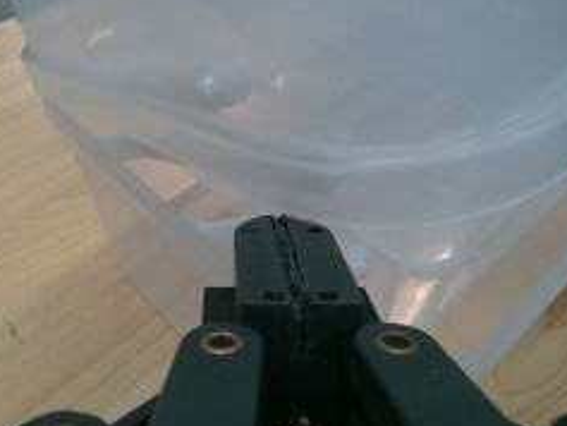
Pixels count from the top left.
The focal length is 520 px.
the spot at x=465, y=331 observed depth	244 mm
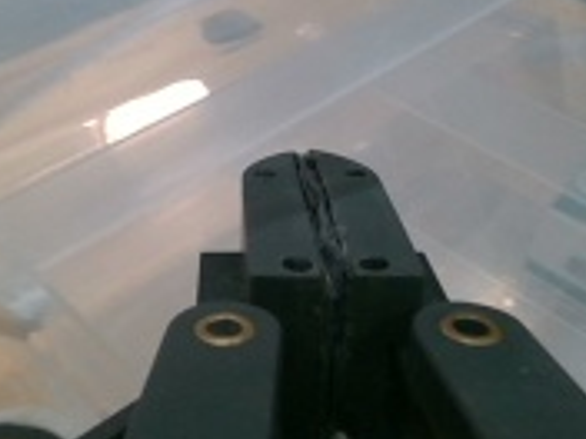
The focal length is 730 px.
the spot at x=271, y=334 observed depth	74 mm
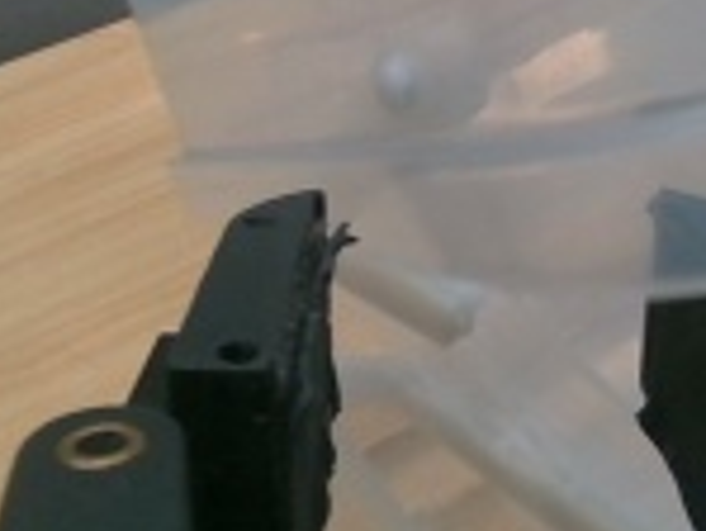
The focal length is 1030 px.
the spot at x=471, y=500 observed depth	285 mm
